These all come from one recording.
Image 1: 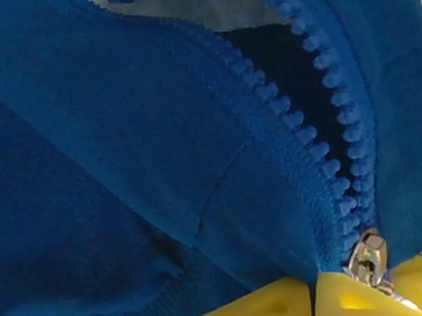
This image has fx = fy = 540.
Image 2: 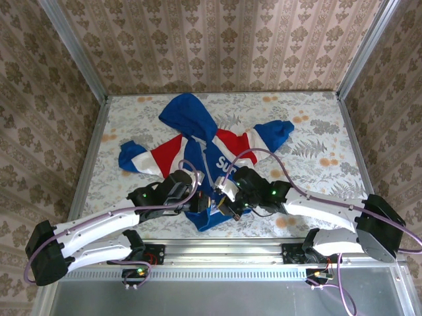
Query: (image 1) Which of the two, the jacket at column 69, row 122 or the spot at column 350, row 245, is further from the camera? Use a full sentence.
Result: Seen from the camera, of the jacket at column 69, row 122 and the spot at column 350, row 245 the further one is the jacket at column 69, row 122.
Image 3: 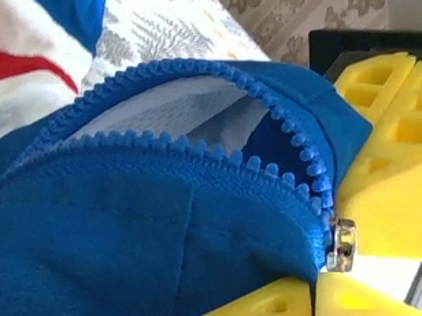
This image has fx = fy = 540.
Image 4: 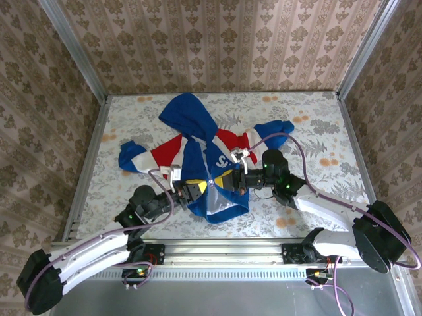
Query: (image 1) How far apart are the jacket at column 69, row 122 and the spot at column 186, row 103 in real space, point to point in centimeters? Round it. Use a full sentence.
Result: From the jacket at column 69, row 122 to the spot at column 186, row 103 it is 4 centimeters.
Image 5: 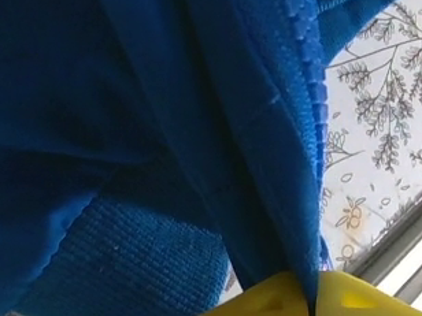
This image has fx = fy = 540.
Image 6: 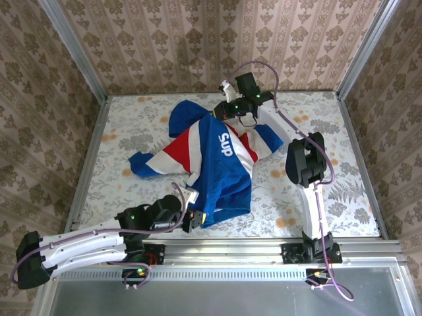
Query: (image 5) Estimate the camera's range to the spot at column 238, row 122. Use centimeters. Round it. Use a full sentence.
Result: The range from the camera to the spot at column 238, row 122 is 9 centimeters.
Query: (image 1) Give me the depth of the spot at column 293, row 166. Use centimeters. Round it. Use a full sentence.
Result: From the lens, the spot at column 293, row 166 is about 10 centimeters away.
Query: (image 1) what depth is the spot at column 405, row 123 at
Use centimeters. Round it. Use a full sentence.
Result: Seen from the camera, the spot at column 405, row 123 lies at a depth of 10 centimeters.
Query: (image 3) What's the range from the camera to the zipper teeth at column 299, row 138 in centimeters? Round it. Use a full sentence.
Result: From where the picture was taken, the zipper teeth at column 299, row 138 is about 11 centimeters away.
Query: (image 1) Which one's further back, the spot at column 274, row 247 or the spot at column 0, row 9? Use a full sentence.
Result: Of the spot at column 274, row 247 and the spot at column 0, row 9, the more distant from the viewpoint is the spot at column 0, row 9.
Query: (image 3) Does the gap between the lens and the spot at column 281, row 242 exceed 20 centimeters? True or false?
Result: False
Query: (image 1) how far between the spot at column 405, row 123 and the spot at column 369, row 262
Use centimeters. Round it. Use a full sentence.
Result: The vector from the spot at column 405, row 123 to the spot at column 369, row 262 has a length of 3 centimeters.
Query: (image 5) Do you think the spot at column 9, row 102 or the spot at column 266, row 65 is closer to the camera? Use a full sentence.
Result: Between the spot at column 9, row 102 and the spot at column 266, row 65, the one that comes first in depth is the spot at column 266, row 65.
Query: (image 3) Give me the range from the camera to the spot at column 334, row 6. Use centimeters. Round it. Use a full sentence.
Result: The scene depth at the spot at column 334, row 6 is 74 centimeters.
